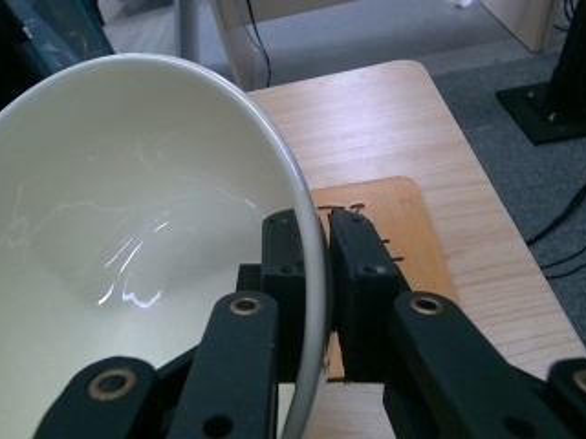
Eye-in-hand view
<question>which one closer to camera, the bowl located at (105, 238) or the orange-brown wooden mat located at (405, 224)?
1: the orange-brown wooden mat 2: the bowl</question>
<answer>2</answer>
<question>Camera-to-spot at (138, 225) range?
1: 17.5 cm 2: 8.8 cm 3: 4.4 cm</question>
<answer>1</answer>
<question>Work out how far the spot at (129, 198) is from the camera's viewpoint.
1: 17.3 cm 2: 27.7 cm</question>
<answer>1</answer>
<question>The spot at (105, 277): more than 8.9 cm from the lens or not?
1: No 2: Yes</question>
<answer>2</answer>
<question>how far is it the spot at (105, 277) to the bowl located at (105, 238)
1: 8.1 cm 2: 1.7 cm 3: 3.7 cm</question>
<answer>2</answer>
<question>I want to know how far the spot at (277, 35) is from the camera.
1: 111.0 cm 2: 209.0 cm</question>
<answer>2</answer>
